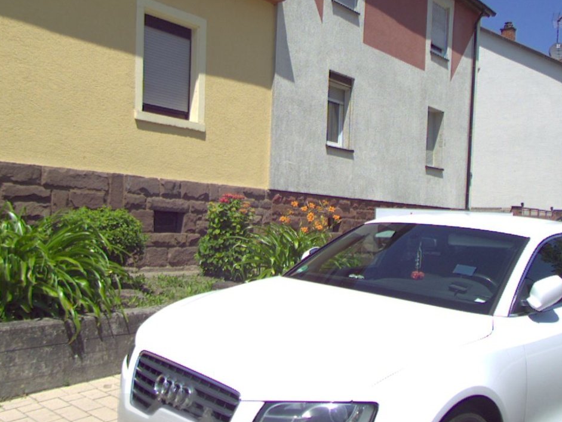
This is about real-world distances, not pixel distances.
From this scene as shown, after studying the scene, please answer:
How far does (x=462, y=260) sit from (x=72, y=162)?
507cm

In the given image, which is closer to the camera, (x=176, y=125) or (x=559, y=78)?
(x=176, y=125)

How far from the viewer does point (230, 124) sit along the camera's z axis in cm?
976

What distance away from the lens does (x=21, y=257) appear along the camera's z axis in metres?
4.77

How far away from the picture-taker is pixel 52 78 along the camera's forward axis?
7232 mm

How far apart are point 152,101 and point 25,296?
4.58 meters

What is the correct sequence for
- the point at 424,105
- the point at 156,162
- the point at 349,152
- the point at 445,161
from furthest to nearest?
the point at 445,161, the point at 424,105, the point at 349,152, the point at 156,162

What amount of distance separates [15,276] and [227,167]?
5.43 metres

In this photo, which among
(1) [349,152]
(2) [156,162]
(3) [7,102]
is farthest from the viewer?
(1) [349,152]

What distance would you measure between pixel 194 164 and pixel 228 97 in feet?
4.23

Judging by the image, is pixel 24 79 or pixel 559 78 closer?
pixel 24 79

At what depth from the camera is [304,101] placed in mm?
11165

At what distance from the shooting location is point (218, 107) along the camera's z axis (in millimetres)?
9527

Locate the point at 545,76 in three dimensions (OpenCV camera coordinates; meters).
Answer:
(10.89, -5.34, 25.86)

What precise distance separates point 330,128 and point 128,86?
5.71 m

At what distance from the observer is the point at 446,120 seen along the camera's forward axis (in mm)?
15923

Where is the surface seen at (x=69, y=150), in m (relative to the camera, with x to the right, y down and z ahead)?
(-2.72, -0.74, 7.43)

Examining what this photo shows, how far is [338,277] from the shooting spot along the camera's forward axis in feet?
12.6

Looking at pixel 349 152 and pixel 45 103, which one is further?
pixel 349 152

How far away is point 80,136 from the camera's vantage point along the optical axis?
7554 mm

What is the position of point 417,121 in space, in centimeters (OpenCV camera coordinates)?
(325, -208, 1467)

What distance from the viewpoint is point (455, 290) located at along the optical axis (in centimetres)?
438

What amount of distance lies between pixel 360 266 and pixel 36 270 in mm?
2626
